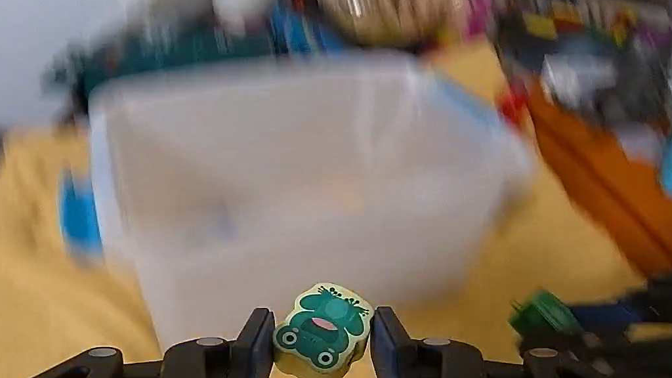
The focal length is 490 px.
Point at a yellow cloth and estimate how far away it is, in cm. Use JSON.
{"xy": [12, 288], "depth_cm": 32.2}
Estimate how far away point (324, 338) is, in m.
0.14
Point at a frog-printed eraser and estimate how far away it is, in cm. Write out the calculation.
Pixel: (322, 332)
Opposite edges: (293, 306), (360, 355)
Size in pixels = √((360 - 293)² + (355 - 306)²) = 83 px
Real size ≈ 2.4 cm
Distance from the camera = focal length · real size / size in pixels = 490 · 2.4 / 83 = 14.2 cm
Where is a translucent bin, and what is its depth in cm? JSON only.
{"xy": [296, 177], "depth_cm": 41.9}
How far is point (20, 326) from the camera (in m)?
0.30
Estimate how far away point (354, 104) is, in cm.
40.3
